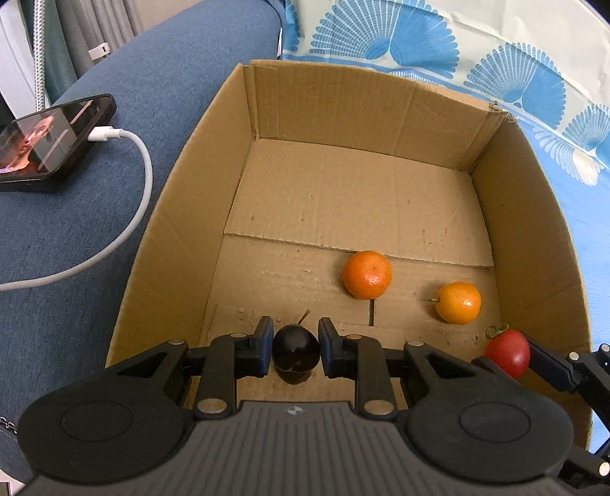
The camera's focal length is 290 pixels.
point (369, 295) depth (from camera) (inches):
8
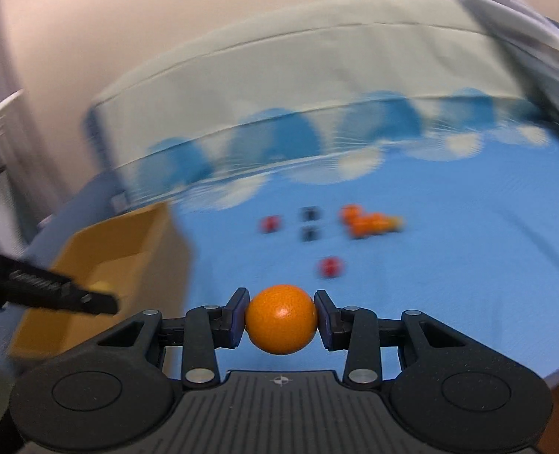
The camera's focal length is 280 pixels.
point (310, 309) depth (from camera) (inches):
5
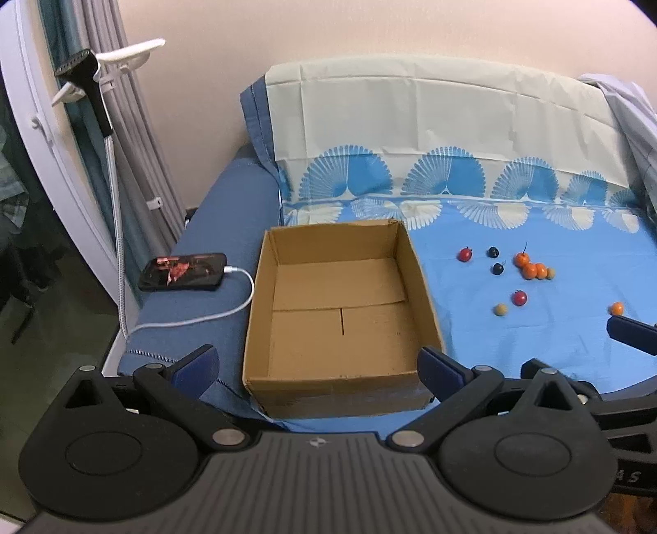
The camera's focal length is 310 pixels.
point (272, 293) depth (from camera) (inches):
24
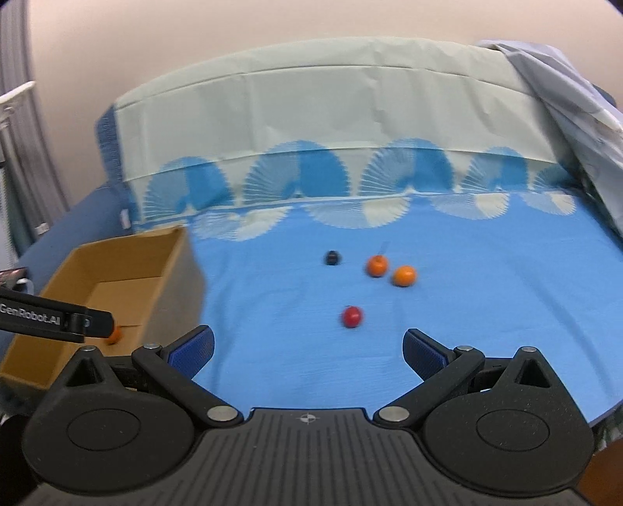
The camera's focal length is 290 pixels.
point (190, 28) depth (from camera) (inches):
24
